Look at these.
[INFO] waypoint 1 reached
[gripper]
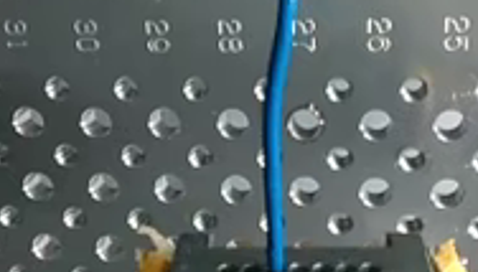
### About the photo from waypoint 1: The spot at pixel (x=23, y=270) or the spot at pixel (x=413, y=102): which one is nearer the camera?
The spot at pixel (x=413, y=102).

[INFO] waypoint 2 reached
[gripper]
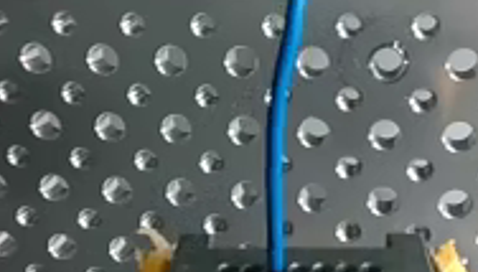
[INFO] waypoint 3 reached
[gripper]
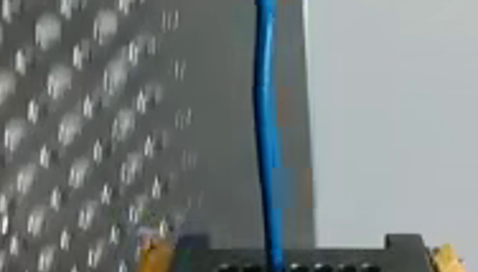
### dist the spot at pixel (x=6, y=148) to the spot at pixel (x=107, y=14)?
67 millimeters.

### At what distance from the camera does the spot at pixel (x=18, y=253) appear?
320 millimeters.

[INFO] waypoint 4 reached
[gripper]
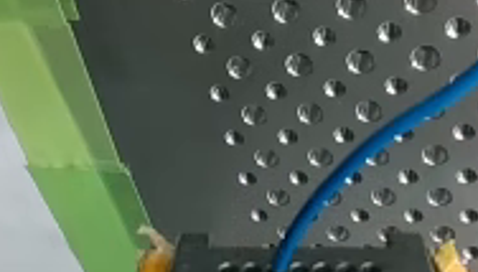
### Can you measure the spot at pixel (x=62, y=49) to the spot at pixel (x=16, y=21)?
17 millimeters.

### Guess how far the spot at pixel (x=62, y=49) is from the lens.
269 millimeters.

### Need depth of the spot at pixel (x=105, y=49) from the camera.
264 millimeters.

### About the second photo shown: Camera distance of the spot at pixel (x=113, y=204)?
234 millimeters.

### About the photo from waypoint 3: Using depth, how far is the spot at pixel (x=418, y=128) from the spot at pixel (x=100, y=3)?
772 millimeters.

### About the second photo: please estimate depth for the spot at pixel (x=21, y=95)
229 millimeters.

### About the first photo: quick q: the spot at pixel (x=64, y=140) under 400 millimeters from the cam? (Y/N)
Y.

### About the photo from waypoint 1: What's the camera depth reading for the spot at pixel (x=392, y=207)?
214 millimeters.

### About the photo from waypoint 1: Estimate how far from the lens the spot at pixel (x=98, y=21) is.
213 millimeters.

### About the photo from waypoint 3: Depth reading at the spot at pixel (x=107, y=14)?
277 millimeters.

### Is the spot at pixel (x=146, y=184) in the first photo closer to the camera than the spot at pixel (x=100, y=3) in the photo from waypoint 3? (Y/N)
Y.

